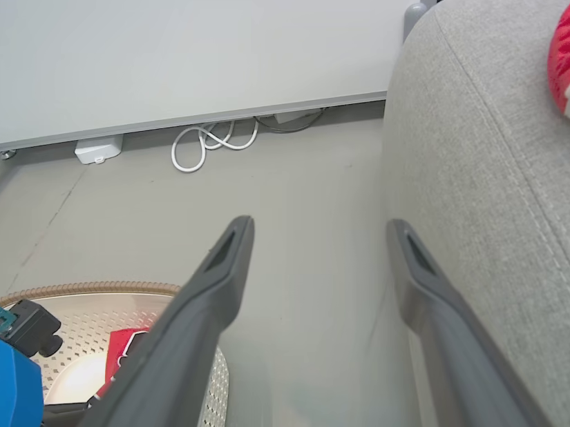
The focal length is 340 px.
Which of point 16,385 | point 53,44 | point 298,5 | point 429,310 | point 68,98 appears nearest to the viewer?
point 429,310

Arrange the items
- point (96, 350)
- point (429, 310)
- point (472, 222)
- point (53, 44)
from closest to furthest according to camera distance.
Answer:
point (429, 310)
point (472, 222)
point (96, 350)
point (53, 44)

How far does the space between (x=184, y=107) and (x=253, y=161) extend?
0.579 feet

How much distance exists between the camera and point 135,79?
0.668 m

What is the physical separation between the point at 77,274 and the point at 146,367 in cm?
63.8

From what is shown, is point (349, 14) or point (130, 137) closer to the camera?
point (349, 14)

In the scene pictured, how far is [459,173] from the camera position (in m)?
0.191

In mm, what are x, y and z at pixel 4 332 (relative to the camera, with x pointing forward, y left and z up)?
(250, 196, -84)

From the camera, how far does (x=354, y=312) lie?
0.464 meters

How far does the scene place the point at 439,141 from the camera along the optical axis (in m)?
0.222

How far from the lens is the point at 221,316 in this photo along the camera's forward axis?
83 millimetres

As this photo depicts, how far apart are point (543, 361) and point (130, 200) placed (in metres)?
0.721

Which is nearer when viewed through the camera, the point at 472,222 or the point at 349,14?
the point at 472,222

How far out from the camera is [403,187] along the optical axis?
29.5 cm

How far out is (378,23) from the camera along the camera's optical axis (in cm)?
56.7

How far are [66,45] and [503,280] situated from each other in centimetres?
75.4

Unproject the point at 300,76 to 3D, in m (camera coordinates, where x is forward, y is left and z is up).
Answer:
(0.650, -0.030, 0.266)

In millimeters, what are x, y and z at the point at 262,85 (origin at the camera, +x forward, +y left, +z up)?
(667, 44, 251)

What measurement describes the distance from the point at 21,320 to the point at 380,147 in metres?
0.608

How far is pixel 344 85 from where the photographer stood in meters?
0.660

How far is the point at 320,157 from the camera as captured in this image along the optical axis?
690mm

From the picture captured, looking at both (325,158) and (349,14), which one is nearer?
(349,14)

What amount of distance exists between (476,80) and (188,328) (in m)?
0.231
